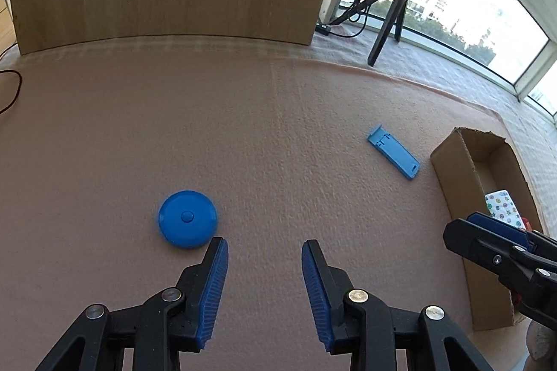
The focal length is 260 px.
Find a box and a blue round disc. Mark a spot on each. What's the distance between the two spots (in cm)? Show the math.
Box: at (484, 171), depth ~ 32.5 cm
Blue round disc: at (189, 220), depth ~ 20.5 cm
Offset in the image plane ~ 43.1 cm
Depth offset = 32.5 - 20.5 = 12.0 cm
Total distance = sqrt(offset in the image plane**2 + depth offset**2) = sqrt(43.1**2 + 12.0**2) = 44.7 cm
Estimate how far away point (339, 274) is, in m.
0.092
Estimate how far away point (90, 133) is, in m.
0.241
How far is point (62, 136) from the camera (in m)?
0.233
